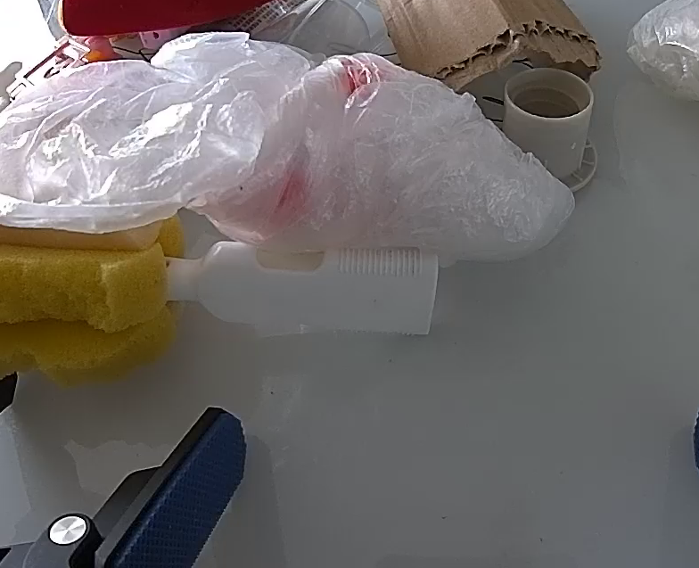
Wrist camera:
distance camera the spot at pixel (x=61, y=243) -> 10 cm
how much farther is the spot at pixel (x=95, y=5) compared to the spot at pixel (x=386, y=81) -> 5 cm
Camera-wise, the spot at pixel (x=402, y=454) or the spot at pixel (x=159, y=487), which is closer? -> the spot at pixel (x=159, y=487)
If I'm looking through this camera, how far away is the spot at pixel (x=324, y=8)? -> 15 cm
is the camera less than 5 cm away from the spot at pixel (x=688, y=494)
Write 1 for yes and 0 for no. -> 0
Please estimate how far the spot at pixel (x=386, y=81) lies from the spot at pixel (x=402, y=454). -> 7 cm
